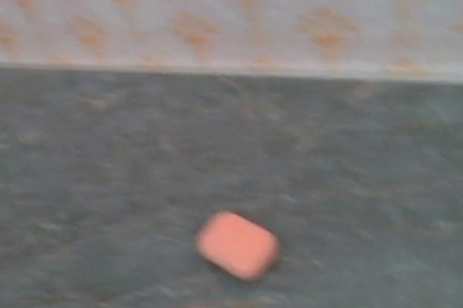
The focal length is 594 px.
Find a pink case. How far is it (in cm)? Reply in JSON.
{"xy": [238, 243], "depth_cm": 46.9}
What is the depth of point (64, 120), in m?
0.678
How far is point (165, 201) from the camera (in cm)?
54.9
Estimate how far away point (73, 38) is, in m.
0.731
